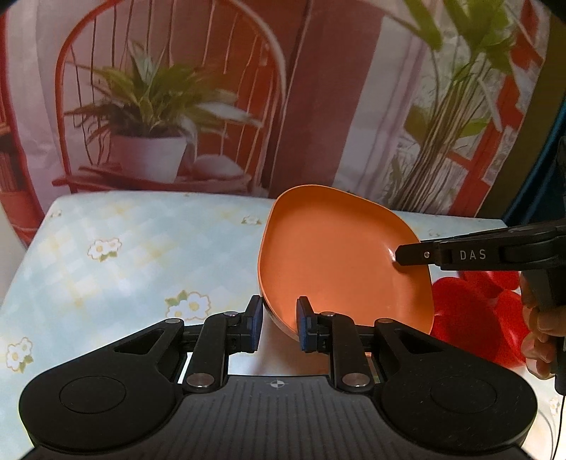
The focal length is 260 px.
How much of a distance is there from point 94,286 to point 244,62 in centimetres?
34.7

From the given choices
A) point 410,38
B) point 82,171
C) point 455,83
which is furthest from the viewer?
point 82,171

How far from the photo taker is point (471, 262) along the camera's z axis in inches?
5.25

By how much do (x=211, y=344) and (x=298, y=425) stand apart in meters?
0.042

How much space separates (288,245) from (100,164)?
1.362 ft

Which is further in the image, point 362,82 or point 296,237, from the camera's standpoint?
point 362,82

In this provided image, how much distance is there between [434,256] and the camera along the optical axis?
170 mm

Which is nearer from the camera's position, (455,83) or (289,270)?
(289,270)

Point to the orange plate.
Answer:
(339, 255)

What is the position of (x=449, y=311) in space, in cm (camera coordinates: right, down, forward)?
(20.6, 8.8, 26.1)

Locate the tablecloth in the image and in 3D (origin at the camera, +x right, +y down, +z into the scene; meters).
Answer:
(116, 255), at (-0.191, 0.020, 0.273)

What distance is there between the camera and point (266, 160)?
1.436ft

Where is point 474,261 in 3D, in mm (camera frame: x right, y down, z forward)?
(122, 14, 130)

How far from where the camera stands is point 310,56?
311 millimetres

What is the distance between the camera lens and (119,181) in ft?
1.401

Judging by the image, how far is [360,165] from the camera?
1.464 feet

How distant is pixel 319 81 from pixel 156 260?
331 millimetres

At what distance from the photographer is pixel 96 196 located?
348 millimetres

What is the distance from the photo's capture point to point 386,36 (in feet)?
0.921
